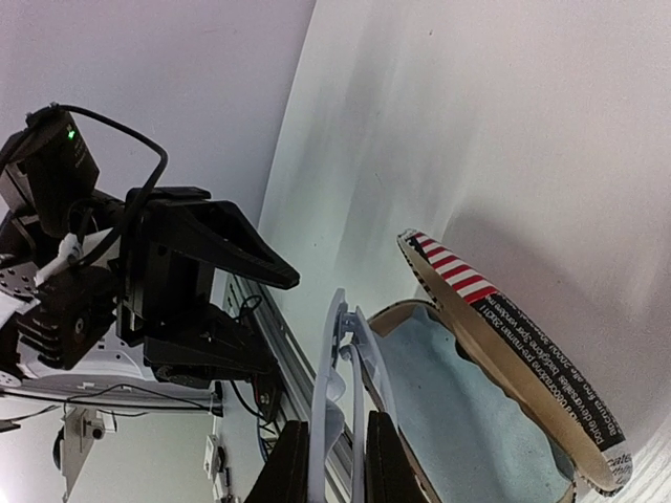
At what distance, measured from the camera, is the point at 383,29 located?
305mm

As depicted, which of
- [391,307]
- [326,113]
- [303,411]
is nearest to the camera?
[391,307]

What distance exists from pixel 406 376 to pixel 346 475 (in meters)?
0.142

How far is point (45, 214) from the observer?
0.185 metres

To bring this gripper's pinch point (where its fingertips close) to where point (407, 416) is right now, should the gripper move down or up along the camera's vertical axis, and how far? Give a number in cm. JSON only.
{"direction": "down", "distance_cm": 4.0}

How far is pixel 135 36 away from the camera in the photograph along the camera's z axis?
0.435 m

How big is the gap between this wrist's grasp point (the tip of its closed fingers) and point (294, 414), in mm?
306

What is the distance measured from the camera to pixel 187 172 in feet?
1.795

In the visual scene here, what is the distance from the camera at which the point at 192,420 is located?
2.618 ft

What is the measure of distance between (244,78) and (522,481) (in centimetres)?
60.3

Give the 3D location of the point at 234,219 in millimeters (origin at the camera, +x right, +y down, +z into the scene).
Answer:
(-57, -20, 214)

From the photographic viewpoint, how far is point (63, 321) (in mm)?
121

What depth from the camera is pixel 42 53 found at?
37.7 cm

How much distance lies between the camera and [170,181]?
54.1cm

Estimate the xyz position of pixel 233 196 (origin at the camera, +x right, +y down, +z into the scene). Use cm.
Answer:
(-16.0, -9.4, 59.2)

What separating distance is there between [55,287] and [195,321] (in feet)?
0.336

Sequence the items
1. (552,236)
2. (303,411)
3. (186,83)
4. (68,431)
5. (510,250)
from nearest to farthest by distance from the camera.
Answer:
(552,236) → (510,250) → (303,411) → (186,83) → (68,431)

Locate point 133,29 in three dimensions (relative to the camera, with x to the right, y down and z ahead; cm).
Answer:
(-30.1, -34.4, 42.9)

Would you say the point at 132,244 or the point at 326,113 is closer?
the point at 132,244

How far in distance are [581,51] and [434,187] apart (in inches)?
5.03

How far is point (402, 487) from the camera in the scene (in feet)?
0.196

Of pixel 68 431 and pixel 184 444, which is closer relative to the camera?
pixel 68 431

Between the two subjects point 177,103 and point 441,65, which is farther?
point 177,103

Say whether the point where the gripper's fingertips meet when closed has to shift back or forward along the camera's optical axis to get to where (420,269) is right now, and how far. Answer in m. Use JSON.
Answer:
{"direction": "forward", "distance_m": 0.074}

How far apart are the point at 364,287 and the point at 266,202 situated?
0.331 meters

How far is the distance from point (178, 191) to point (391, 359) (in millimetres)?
164

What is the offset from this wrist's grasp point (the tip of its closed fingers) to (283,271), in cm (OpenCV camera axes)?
(-2.2, -4.2, 9.1)
